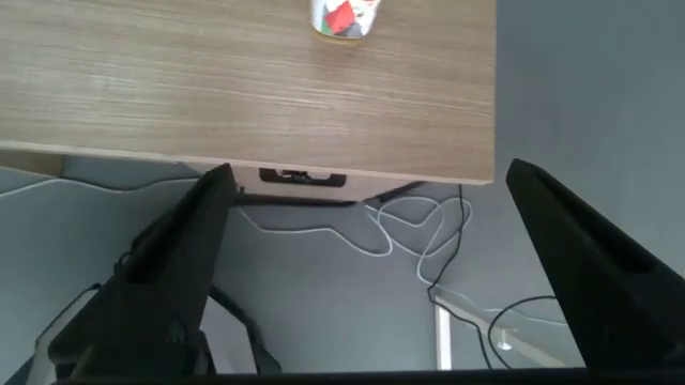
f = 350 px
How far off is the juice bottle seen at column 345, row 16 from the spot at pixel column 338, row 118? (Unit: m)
0.094 metres
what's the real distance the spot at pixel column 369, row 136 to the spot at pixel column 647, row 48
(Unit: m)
Somewhere around 1.626 metres.
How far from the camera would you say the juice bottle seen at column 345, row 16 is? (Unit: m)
0.301 metres.
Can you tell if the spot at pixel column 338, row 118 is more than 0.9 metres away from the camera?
no
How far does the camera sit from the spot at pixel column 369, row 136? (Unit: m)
That's 0.358 metres.
